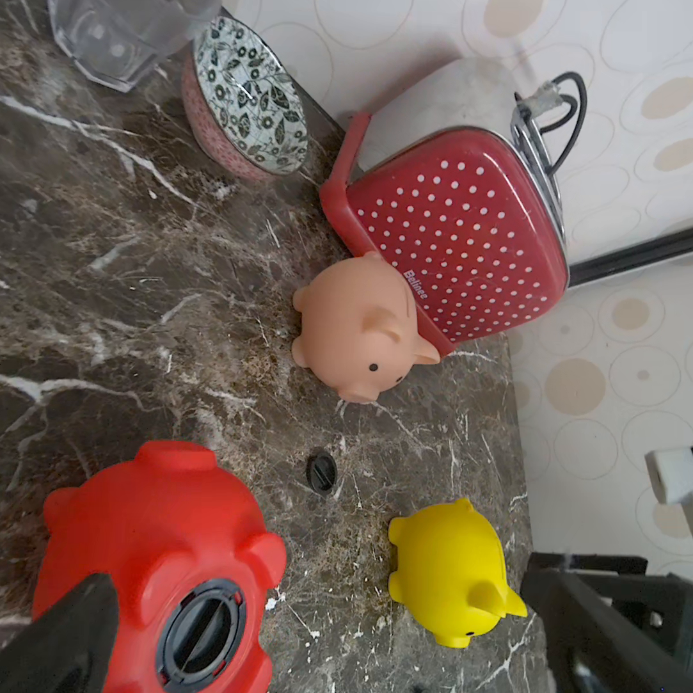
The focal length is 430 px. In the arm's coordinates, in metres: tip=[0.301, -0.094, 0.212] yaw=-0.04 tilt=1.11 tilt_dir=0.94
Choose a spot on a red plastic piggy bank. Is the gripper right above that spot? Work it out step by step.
Red plastic piggy bank: pixel (162, 523)
Spot straight below the gripper: (35, 558)
Offset right in the picture ≈ 0.016 m
Offset up in the picture ≈ 0.016 m
Picture right, in the arm's axes = (cos(yaw), sin(yaw)) = (cos(-0.04), sin(-0.04)) = (0.999, -0.040)
Picture up, in the arm's axes = (-sin(yaw), cos(yaw)) = (0.040, 0.999)
Move = offset right × picture right + offset up × picture up = 0.016 × (0.999, -0.040) + 0.016 × (0.040, 0.999) = (0.017, 0.015) m
New position = tip + move = (0.301, -0.094) + (0.017, 0.015) = (0.318, -0.079) m
Length of the move = √(0.017² + 0.015²) = 0.023 m
Lined up (within 0.02 m)? 0.023 ≥ 0.02, so no
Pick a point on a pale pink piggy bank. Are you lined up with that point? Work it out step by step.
Pale pink piggy bank: pixel (358, 344)
Spot straight below the gripper: (35, 558)
Offset right in the picture ≈ 0.171 m
Offset up in the picture ≈ 0.142 m
Picture right, in the arm's axes = (cos(yaw), sin(yaw)) = (cos(-0.04), sin(-0.04)) = (0.999, -0.040)
Picture up, in the arm's axes = (-sin(yaw), cos(yaw)) = (0.040, 0.999)
Move = offset right × picture right + offset up × picture up = 0.171 × (0.999, -0.040) + 0.142 × (0.040, 0.999) = (0.177, 0.135) m
New position = tip + move = (0.301, -0.094) + (0.177, 0.135) = (0.478, 0.041) m
Length of the move = √(0.177² + 0.135²) = 0.223 m
Lined up (within 0.02 m)? 0.223 ≥ 0.02, so no
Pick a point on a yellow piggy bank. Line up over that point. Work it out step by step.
Yellow piggy bank: pixel (447, 581)
Spot straight below the gripper: (35, 558)
Offset right in the picture ≈ 0.316 m
Offset up in the picture ≈ -0.028 m
Picture right, in the arm's axes = (cos(yaw), sin(yaw)) = (cos(-0.04), sin(-0.04)) = (0.999, -0.040)
Picture up, in the arm's axes = (-sin(yaw), cos(yaw)) = (0.040, 0.999)
Move = offset right × picture right + offset up × picture up = 0.316 × (0.999, -0.040) + (-0.028) × (0.040, 0.999) = (0.315, -0.041) m
New position = tip + move = (0.301, -0.094) + (0.315, -0.041) = (0.616, -0.135) m
Length of the move = √(0.315² + (-0.041)²) = 0.318 m
Lined up to begin with (within 0.02 m)? 0.318 ≥ 0.02, so no
